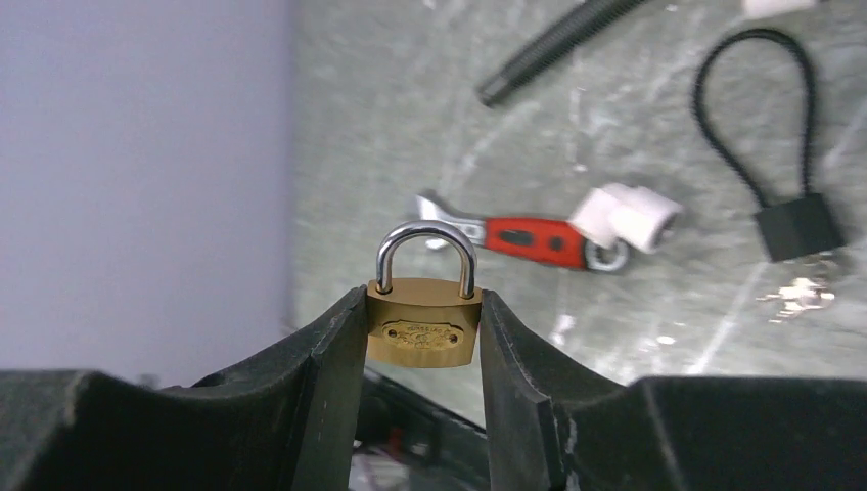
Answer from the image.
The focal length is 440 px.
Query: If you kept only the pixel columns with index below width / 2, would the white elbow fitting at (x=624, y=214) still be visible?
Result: no
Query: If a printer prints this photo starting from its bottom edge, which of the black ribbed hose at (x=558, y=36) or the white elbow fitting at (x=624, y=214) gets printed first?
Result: the white elbow fitting
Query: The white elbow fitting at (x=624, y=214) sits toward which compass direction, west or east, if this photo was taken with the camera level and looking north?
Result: east
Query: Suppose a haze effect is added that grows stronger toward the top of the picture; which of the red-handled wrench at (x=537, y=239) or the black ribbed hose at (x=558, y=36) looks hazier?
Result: the black ribbed hose
